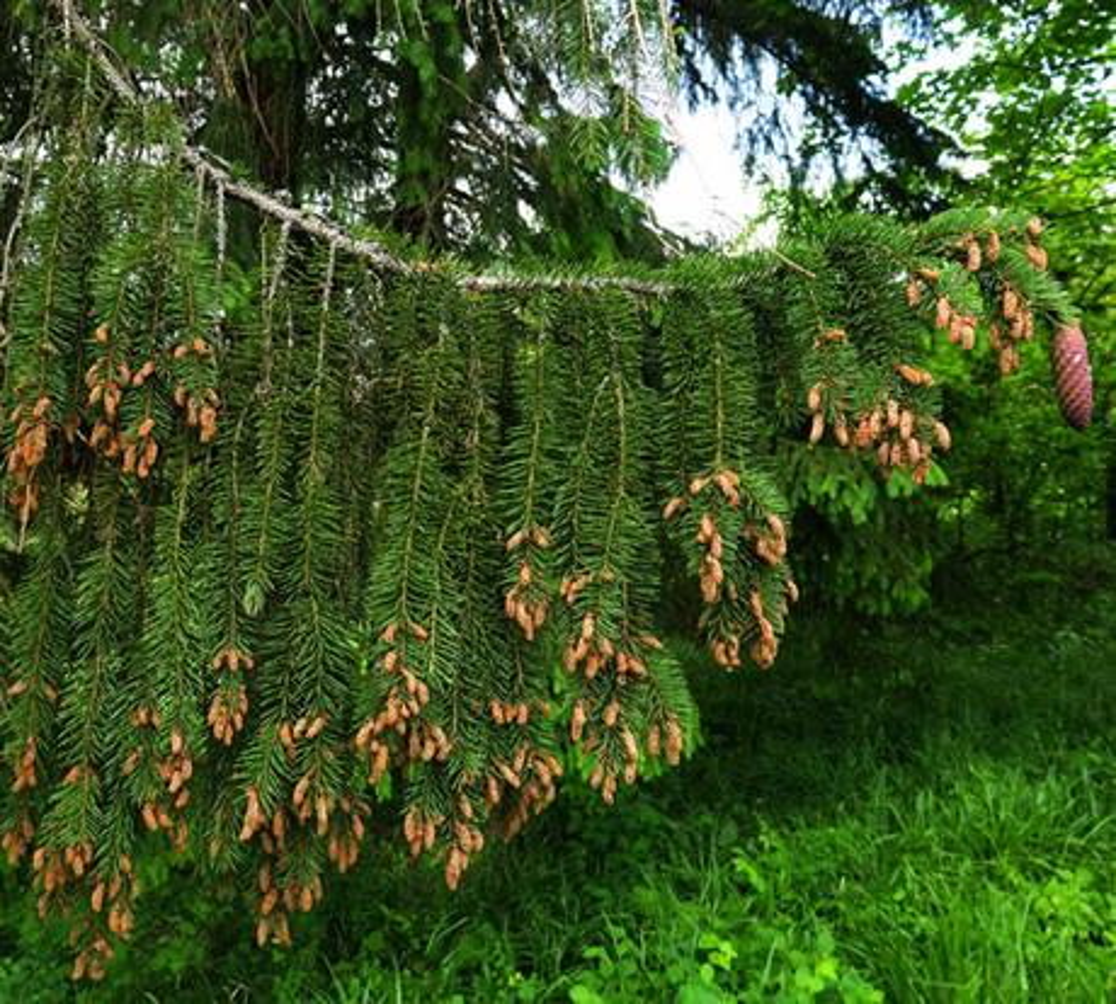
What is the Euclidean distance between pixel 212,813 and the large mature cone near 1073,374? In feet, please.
2.6 feet
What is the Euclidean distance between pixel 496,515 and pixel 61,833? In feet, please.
1.5 feet
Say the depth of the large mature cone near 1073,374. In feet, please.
3.9 feet
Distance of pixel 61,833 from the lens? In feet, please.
4.0 feet
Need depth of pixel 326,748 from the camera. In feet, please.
4.0 feet
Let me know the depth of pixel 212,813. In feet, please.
4.2 feet
